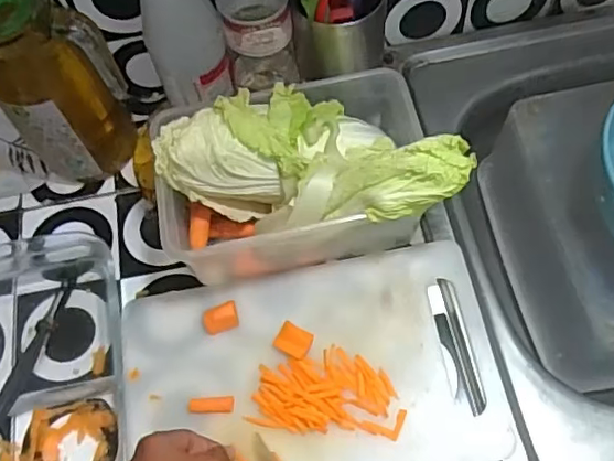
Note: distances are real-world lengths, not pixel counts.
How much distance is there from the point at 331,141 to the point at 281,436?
0.828 feet

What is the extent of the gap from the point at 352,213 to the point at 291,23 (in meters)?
0.18

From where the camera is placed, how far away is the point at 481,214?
2.353ft

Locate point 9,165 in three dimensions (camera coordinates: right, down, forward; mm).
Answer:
(-316, -69, 671)

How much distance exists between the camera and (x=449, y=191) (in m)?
0.49

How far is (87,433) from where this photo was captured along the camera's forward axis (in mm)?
546

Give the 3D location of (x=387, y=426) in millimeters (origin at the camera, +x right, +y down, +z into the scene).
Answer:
(66, 161, 518)

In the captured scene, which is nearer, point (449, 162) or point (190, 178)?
point (449, 162)

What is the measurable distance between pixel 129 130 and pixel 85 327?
212mm

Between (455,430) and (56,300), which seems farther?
(56,300)

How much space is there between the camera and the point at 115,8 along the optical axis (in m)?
0.60

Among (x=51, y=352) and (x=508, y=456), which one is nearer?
(x=508, y=456)

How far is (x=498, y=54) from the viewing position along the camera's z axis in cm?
68.6

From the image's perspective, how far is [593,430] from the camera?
0.52 metres

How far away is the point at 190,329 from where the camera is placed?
0.58 meters

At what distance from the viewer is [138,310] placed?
589 mm

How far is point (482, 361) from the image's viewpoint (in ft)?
1.78

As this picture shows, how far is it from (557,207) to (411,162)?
177 millimetres

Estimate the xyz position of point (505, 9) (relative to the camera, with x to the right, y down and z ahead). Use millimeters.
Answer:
(218, -243, 692)

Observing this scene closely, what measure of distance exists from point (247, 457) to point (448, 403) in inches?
6.83

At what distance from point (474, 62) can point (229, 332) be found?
392 mm
